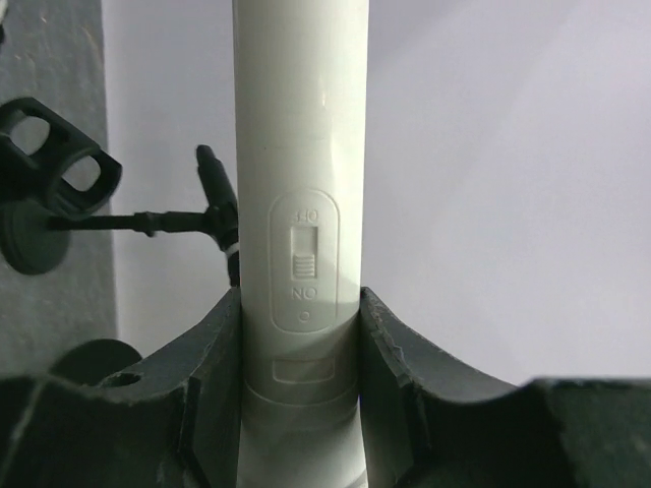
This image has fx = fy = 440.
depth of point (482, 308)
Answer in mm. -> Its depth is about 753 millimeters.
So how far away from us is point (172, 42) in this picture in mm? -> 684 millimeters, roughly.
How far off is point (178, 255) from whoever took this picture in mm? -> About 716 millimeters from the camera.
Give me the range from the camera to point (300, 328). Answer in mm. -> It's 113 millimeters away.
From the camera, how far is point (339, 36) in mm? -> Close to 100 millimeters.
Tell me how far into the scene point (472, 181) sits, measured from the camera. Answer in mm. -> About 732 millimeters.
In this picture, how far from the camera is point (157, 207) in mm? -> I'd say 706 millimeters.
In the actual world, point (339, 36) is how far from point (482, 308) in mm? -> 720 millimeters or so.
